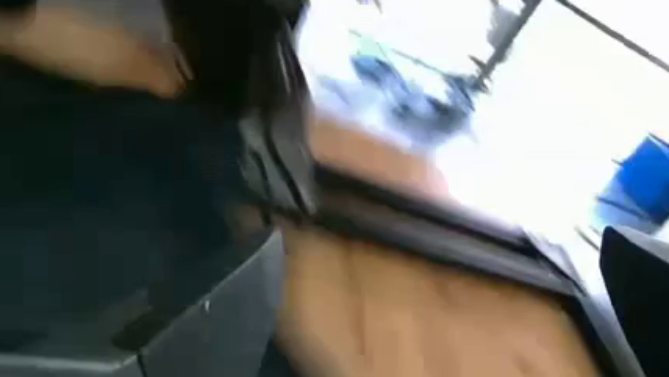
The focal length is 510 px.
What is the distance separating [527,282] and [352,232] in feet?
0.588

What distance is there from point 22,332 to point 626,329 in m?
0.239

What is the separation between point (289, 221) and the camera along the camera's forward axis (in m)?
0.384

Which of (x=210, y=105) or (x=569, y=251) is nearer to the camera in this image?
(x=210, y=105)

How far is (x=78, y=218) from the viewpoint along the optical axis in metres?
0.291

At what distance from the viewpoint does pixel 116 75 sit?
16.65 inches

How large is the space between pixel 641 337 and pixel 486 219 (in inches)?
17.20

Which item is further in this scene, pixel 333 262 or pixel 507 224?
pixel 507 224

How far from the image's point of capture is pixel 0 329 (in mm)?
234

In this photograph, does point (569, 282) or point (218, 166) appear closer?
point (218, 166)

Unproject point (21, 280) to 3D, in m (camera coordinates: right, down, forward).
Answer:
(-0.142, 0.042, 0.252)

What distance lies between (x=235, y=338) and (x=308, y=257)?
0.280 meters

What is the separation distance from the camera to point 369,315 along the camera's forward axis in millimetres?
348

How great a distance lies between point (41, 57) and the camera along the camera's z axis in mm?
399

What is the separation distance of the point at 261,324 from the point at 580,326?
434mm

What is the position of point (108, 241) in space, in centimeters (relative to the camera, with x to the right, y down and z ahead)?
(-11.9, 2.8, 28.8)

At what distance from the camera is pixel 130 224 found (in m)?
0.302

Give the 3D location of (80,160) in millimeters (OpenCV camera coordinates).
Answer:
(-149, -17, 320)

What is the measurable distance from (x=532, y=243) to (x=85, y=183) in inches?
15.77

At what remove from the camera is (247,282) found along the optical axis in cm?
8.8

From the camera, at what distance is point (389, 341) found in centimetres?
33.8

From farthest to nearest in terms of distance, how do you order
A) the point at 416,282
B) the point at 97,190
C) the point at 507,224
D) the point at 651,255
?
the point at 507,224
the point at 416,282
the point at 97,190
the point at 651,255

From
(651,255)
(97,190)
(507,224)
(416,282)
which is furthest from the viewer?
(507,224)
